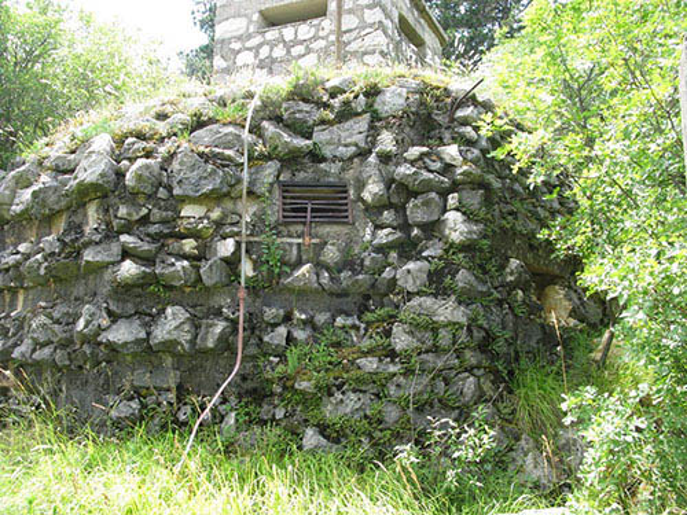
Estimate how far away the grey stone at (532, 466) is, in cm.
348.6
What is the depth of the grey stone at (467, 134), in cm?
432.8
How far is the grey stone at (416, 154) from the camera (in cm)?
416.8
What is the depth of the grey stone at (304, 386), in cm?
372.7
